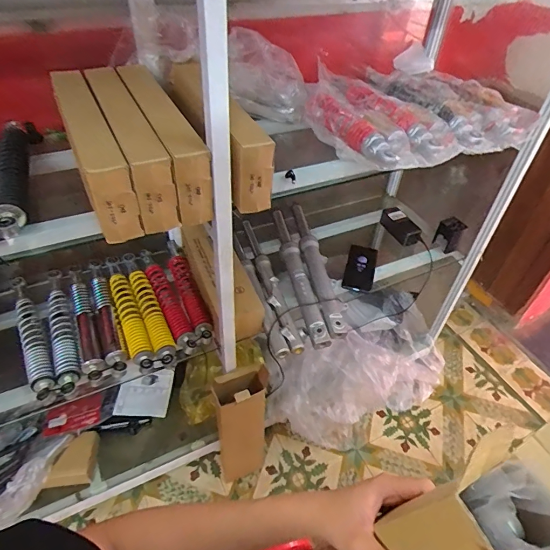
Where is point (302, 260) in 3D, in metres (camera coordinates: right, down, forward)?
(0.072, -0.037, 1.037)

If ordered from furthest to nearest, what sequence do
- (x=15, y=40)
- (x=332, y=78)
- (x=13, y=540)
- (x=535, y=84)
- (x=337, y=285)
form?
(x=535, y=84) > (x=337, y=285) > (x=332, y=78) > (x=15, y=40) > (x=13, y=540)

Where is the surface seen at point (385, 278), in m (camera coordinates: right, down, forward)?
(0.302, 0.010, 1.082)

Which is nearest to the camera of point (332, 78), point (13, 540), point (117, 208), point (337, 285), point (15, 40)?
point (13, 540)

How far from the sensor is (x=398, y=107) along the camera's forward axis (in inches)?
31.30

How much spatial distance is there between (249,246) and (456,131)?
0.56m

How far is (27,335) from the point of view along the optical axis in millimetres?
873

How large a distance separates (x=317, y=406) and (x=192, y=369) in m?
0.37

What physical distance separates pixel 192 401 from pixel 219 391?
28.2 centimetres

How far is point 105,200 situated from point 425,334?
1.09 m

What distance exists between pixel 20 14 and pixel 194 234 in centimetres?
52.6

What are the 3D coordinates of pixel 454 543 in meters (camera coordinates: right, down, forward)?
(0.125, 0.188, 0.278)

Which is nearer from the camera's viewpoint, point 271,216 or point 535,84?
point 271,216

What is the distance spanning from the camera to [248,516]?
41.7 cm

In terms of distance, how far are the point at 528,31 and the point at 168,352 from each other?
1.34 meters

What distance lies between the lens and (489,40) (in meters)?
1.17

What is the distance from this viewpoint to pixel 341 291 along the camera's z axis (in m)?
1.00

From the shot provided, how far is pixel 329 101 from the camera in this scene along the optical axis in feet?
2.64

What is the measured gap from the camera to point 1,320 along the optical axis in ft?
2.90

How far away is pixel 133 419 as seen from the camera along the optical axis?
3.541 feet

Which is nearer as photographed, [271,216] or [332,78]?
[332,78]

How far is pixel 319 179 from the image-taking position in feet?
2.36
